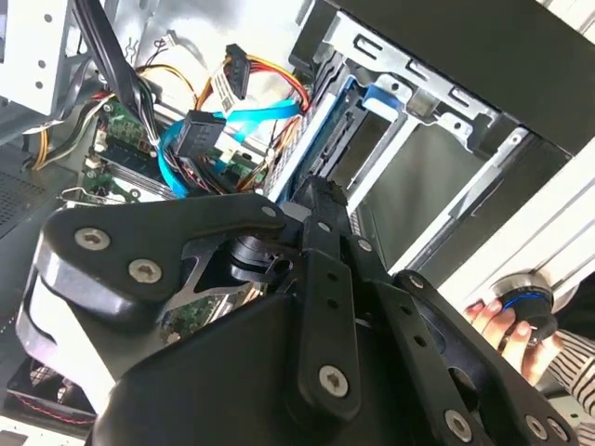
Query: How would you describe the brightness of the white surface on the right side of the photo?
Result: Very bright, nearly overexposed.
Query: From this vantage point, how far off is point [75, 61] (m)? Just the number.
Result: 0.230
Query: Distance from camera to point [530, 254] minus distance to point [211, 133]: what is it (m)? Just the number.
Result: 0.257
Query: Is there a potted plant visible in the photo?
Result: No, there is not.
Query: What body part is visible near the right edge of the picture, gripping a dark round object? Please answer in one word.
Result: Hand
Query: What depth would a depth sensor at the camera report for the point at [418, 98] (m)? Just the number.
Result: 0.172
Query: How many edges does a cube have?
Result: A cube has twelve edges.
